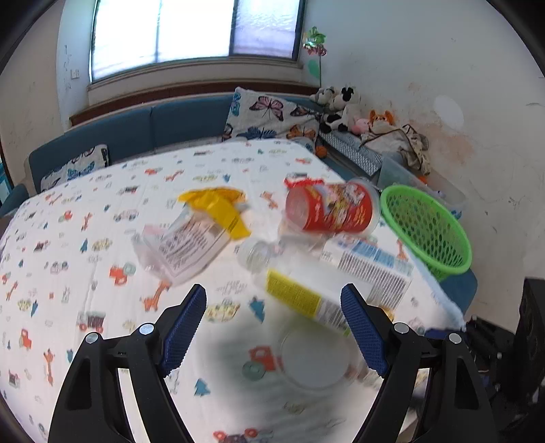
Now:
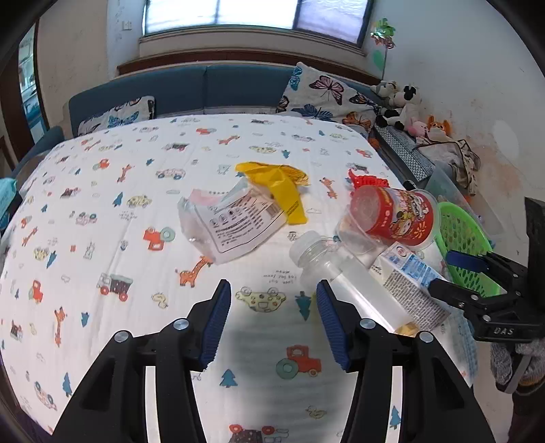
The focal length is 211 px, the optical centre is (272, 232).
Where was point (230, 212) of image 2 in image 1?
[175, 237]
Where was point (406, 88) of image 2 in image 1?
[343, 89]
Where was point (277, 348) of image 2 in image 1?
[240, 352]
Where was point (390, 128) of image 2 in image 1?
[335, 132]
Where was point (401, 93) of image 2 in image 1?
[340, 96]
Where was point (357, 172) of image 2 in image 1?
[295, 179]
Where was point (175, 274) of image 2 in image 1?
[140, 301]
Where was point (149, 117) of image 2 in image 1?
[104, 165]
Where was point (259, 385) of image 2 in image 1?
[231, 389]
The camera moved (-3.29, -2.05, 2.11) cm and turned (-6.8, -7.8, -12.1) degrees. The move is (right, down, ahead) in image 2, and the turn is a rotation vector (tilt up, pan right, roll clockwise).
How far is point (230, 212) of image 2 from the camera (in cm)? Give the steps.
In image 1: (175, 237)
Lens distortion: too large to triangulate
Depth ≈ 21.1 cm
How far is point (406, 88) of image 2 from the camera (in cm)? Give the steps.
In image 1: (343, 89)
Lens distortion: too large to triangulate
Depth ≈ 85.6 cm
